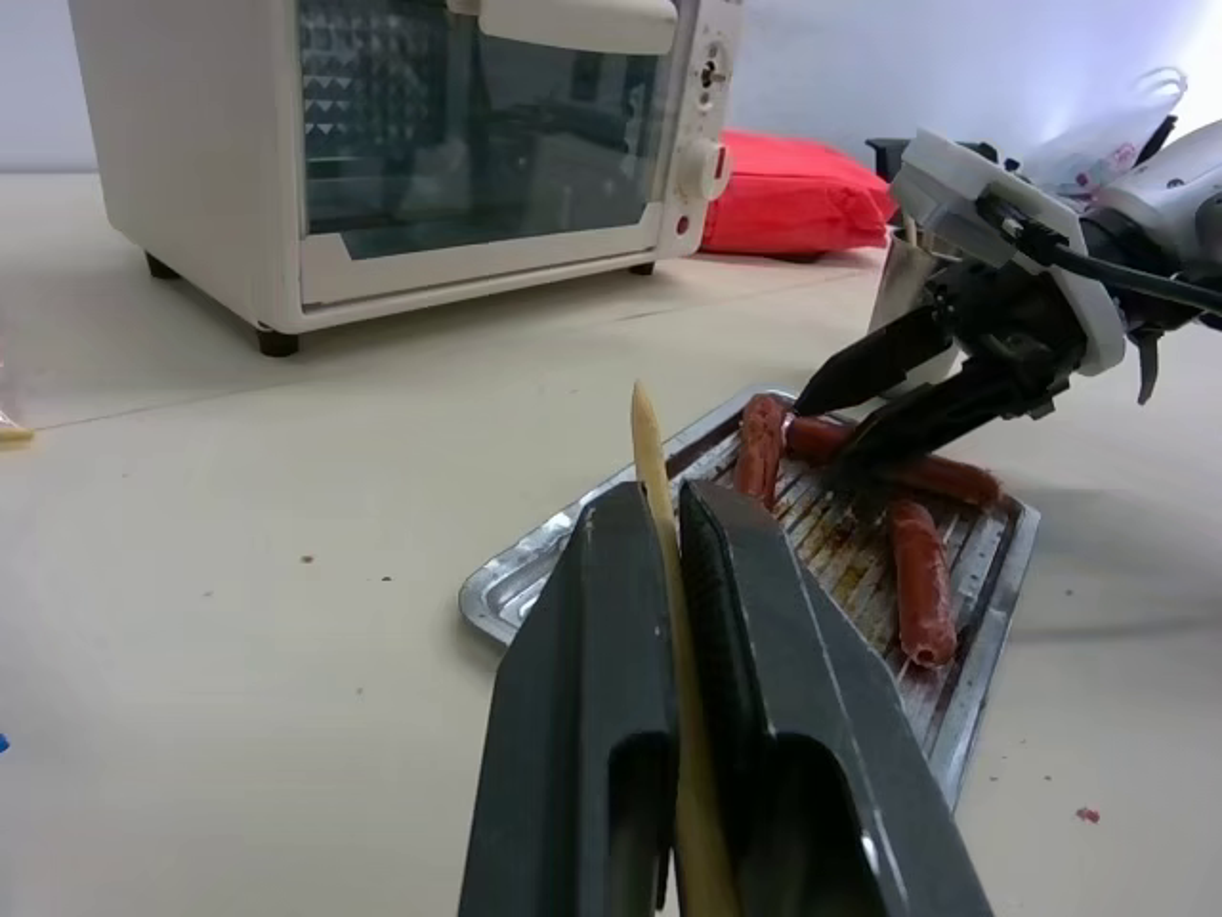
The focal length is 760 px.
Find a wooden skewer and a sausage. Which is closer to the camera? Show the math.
Wooden skewer: at (697, 807), depth ≈ 6.5 cm
Sausage: at (923, 581), depth ≈ 25.1 cm
Comparison: 6.5 < 25.1
Answer: wooden skewer
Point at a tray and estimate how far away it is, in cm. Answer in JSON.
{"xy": [837, 535], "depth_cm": 29.0}
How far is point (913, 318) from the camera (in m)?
0.338
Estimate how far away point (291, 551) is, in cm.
23.9
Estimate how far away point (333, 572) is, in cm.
23.3
